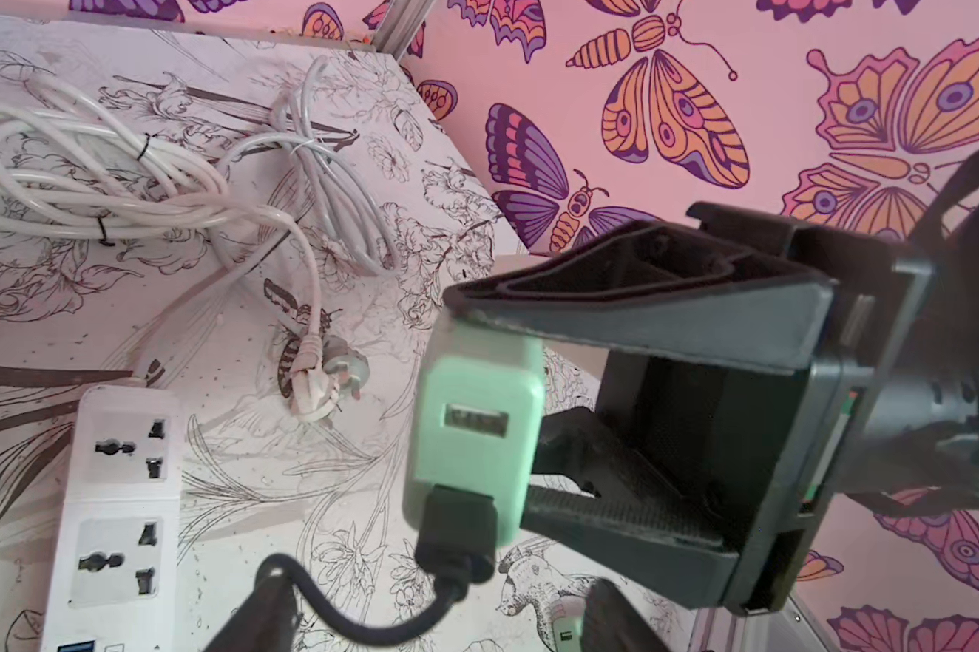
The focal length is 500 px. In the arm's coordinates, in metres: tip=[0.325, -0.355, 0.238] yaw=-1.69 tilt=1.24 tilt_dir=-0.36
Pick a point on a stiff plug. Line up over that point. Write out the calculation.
Stiff plug: pixel (455, 537)
Spot straight below the gripper: (443, 606)
Gap right in the picture ≈ -0.002 m
Gap up in the picture ≈ 0.009 m
Picture right, in the arm's axes = (cos(yaw), sin(yaw)) = (cos(-1.69), sin(-1.69)) = (-0.119, -0.993)
Picture up, in the arm's axes = (-sin(yaw), cos(yaw)) = (0.993, -0.119)
Move = gap right × picture right + gap up × picture up = -0.002 × (-0.119, -0.993) + 0.009 × (0.993, -0.119) = (0.009, 0.001) m
Target = tip + move = (0.325, -0.355) + (0.009, 0.001) = (0.334, -0.354) m
Length of the move = √(0.009² + 0.001²) = 0.009 m
Already lined up (within 0.02 m)? 0.009 < 0.02, so yes
